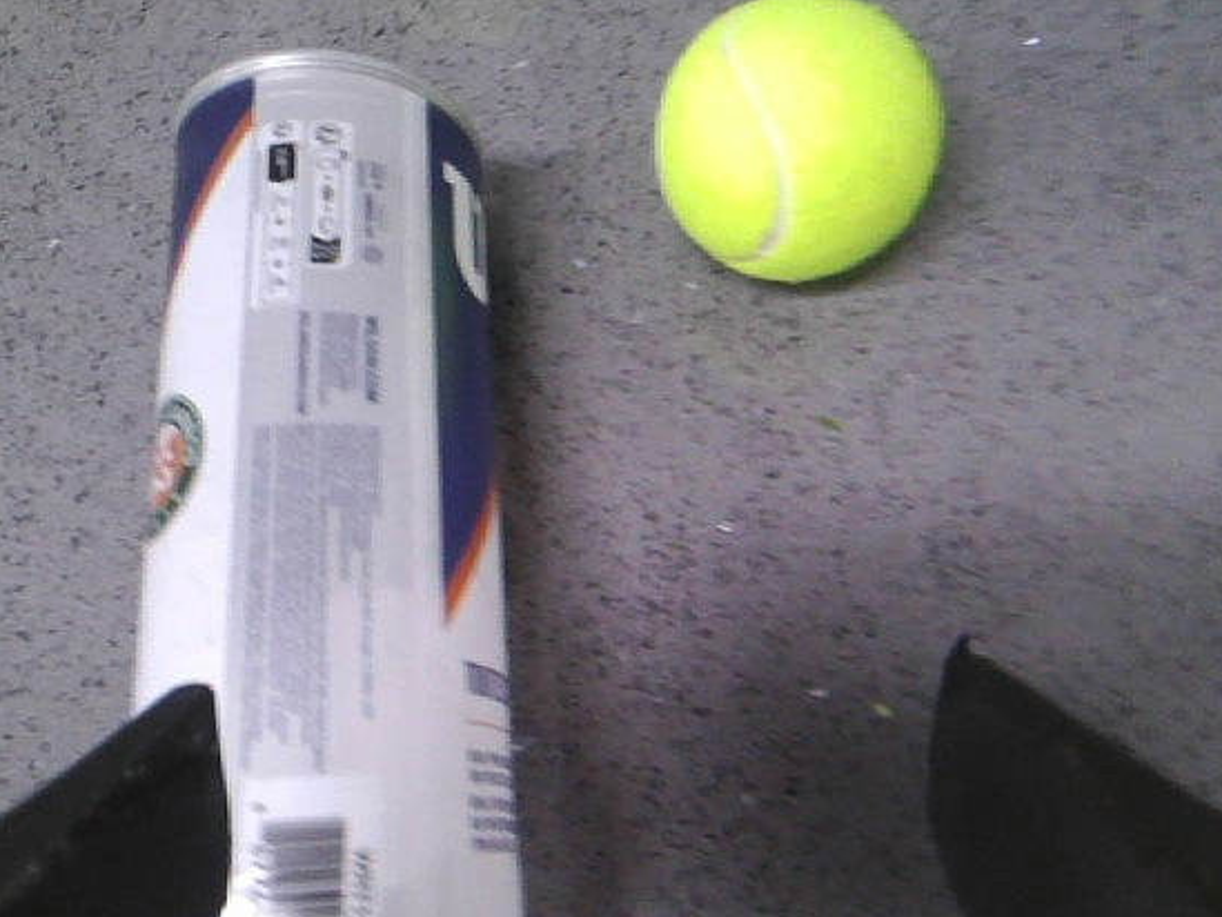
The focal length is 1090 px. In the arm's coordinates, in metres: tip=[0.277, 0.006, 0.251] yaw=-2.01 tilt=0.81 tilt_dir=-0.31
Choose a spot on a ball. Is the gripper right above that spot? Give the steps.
Ball: pixel (800, 121)
Spot straight below the gripper: (669, 864)
Error right in the picture ≈ 0.040 m
Error up in the picture ≈ 0.147 m
Picture right, in the arm's axes = (cos(yaw), sin(yaw)) = (cos(-2.01), sin(-2.01)) = (-0.425, -0.905)
Picture up, in the arm's axes = (-sin(yaw), cos(yaw)) = (0.905, -0.425)
Move = error right * picture right + error up * picture up = 0.040 * (-0.425, -0.905) + 0.147 * (0.905, -0.425) = (0.116, -0.099) m
Target = tip + move = (0.277, 0.006) + (0.116, -0.099) = (0.393, -0.093) m
Length of the move = sqrt(0.116^2 + (-0.099)^2) = 0.153 m
Lined up (within 0.02 m)? 0.153 >= 0.02, so no
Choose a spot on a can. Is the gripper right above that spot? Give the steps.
Can: pixel (326, 541)
Spot straight below the gripper: (669, 864)
Error right in the picture ≈ -0.057 m
Error up in the picture ≈ 0.053 m
Picture right, in the arm's axes = (cos(yaw), sin(yaw)) = (cos(-2.01), sin(-2.01)) = (-0.425, -0.905)
Picture up, in the arm's axes = (-sin(yaw), cos(yaw)) = (0.905, -0.425)
Move = error right * picture right + error up * picture up = -0.057 * (-0.425, -0.905) + 0.053 * (0.905, -0.425) = (0.072, 0.029) m
Target = tip + move = (0.277, 0.006) + (0.072, 0.029) = (0.349, 0.035) m
Length of the move = sqrt(0.072^2 + 0.029^2) = 0.078 m
Lined up (within 0.02 m)? 0.078 >= 0.02, so no
